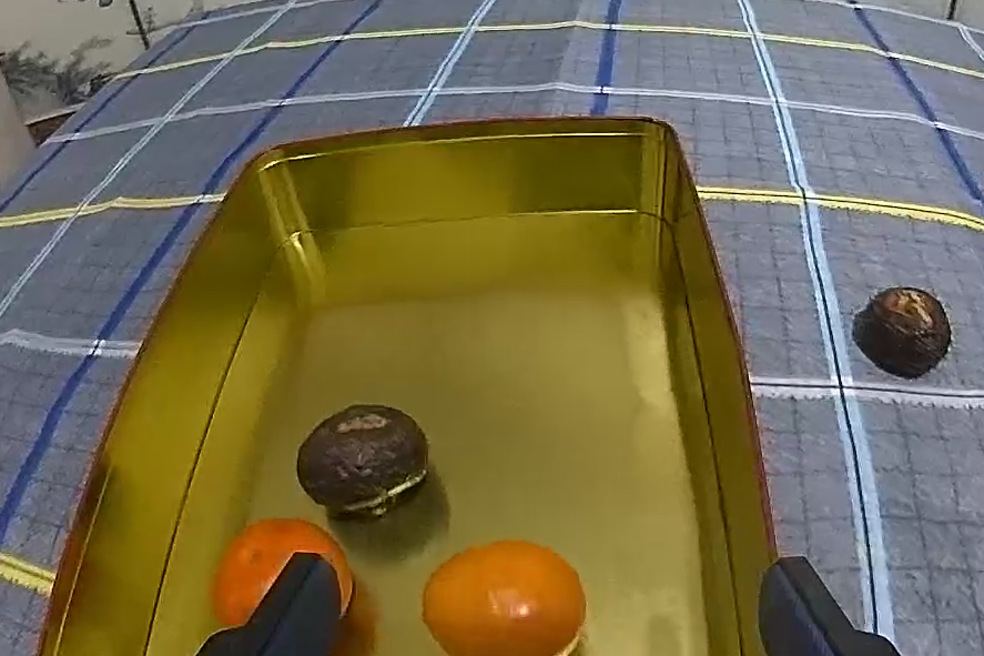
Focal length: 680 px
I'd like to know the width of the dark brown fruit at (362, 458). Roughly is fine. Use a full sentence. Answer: The true width of the dark brown fruit at (362, 458) is 38 millimetres.
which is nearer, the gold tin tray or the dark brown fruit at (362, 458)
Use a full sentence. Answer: Comparing how far the gold tin tray and the dark brown fruit at (362, 458) are from the camera, the nearer is the dark brown fruit.
